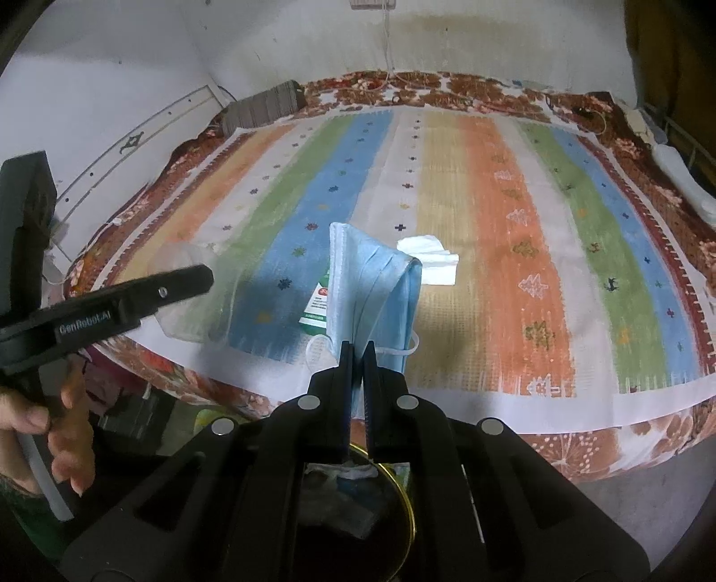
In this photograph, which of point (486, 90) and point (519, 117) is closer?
point (519, 117)

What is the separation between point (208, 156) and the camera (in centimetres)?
85.3

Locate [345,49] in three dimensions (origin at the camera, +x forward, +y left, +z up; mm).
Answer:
(880, 44, 1021)

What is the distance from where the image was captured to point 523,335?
10.52 inches

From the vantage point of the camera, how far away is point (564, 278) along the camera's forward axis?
0.300 meters

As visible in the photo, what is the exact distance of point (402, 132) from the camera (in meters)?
0.637

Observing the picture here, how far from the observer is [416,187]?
1.540ft

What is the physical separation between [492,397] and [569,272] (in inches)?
8.85

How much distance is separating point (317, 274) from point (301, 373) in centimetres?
14.2

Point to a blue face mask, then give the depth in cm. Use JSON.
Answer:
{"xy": [374, 291], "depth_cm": 11.8}

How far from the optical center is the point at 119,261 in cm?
51.6

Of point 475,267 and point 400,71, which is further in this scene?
point 400,71

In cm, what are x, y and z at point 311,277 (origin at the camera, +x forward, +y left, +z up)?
(37.3, 6.0, 0.8)

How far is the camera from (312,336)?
0.311 m

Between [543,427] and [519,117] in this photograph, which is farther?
[519,117]

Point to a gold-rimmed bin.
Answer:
(405, 502)

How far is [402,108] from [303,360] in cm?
84.3

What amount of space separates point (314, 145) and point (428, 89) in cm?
55.1

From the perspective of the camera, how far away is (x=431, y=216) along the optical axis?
0.413 m
